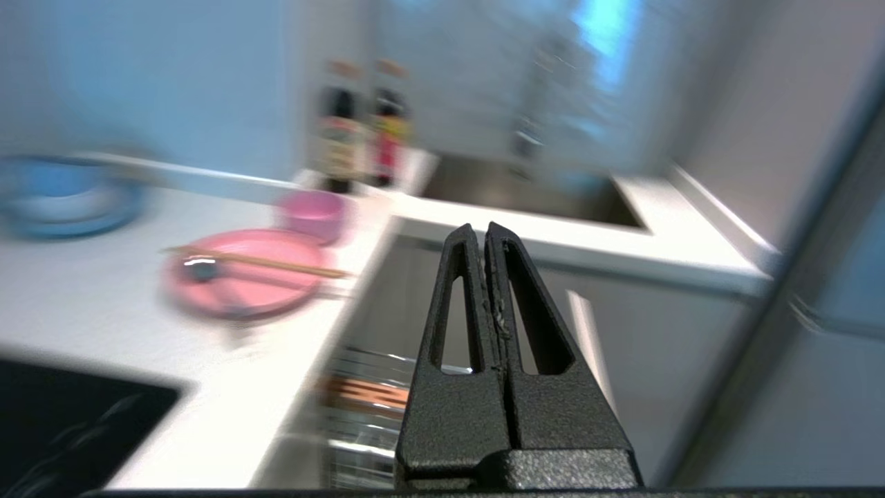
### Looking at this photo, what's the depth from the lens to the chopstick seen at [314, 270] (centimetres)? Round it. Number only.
63

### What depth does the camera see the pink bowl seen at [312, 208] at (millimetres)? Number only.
750

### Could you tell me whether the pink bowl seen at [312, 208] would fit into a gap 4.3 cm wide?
no

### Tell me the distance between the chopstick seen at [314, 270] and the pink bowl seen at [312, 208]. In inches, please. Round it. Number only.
6

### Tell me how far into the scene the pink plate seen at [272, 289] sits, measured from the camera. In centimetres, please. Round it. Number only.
60

